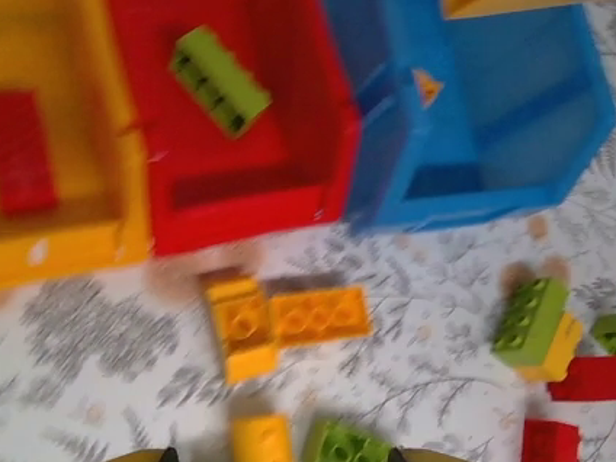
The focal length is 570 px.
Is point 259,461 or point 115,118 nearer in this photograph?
point 115,118

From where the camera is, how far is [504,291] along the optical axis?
432 mm

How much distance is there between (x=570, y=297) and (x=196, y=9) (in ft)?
1.160

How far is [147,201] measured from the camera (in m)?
0.281

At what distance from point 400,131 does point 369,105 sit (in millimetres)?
33

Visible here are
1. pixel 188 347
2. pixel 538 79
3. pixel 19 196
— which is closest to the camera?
pixel 19 196

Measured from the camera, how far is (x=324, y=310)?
0.346m

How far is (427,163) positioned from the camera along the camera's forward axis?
1.415ft

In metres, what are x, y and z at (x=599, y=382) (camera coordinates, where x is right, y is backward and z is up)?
(0.206, -0.404, -0.108)

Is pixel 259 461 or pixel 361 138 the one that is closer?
pixel 259 461

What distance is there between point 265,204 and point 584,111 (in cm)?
20.9

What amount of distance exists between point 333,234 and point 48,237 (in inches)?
7.28

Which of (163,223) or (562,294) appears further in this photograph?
(562,294)

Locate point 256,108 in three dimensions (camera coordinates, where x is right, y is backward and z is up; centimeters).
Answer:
(-3.2, -34.7, 7.4)

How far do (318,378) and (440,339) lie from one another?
9.8 centimetres

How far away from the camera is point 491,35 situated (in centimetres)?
42.9

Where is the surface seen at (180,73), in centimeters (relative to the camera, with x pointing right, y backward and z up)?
(-8.1, -36.1, 10.0)

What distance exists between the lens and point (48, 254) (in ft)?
0.903

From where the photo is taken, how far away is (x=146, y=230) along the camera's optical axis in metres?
0.290

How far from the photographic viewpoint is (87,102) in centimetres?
32.1

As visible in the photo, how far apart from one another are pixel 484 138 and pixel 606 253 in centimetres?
15.0

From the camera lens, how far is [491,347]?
412 millimetres

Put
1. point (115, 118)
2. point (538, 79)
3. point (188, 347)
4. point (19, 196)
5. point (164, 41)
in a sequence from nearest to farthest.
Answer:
point (115, 118) < point (19, 196) < point (188, 347) < point (164, 41) < point (538, 79)
